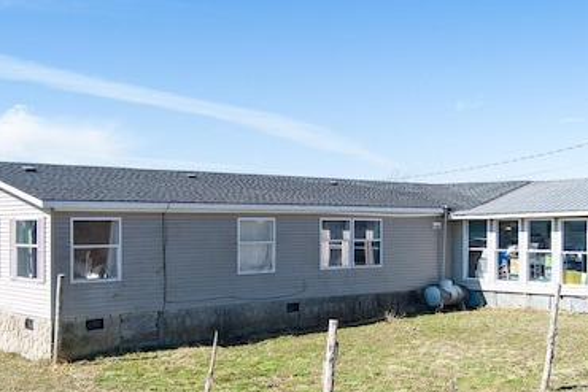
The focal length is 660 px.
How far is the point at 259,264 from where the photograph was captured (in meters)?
15.9

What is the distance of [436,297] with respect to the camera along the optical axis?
18.5m

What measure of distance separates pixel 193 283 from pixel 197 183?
3210 millimetres

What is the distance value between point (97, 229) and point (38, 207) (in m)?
1.31

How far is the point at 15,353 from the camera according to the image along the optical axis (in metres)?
13.7

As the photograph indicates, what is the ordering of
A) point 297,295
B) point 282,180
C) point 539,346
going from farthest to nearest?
1. point 282,180
2. point 297,295
3. point 539,346

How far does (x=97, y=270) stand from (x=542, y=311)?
1148 cm

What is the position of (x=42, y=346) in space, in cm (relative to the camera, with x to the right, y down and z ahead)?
(-489, 295, 1295)

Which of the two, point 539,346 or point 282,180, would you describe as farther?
point 282,180

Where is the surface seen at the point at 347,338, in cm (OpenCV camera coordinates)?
(118, 318, 1453)

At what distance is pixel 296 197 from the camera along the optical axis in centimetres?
1702

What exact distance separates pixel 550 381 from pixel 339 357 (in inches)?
153

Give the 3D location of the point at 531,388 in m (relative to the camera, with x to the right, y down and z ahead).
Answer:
(3.61, 2.93, 9.83)

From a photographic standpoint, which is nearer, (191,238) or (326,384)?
(326,384)

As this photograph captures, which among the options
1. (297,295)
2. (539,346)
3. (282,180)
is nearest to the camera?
(539,346)

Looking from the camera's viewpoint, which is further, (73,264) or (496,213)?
(496,213)

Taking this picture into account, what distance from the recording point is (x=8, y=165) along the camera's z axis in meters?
15.6

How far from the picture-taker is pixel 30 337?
13.3 m

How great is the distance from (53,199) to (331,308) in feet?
24.5

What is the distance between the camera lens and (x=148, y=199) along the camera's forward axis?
1393 centimetres

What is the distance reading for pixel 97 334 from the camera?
43.4 feet

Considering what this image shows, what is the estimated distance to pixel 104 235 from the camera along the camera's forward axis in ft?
44.7

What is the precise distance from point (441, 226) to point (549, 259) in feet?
10.7
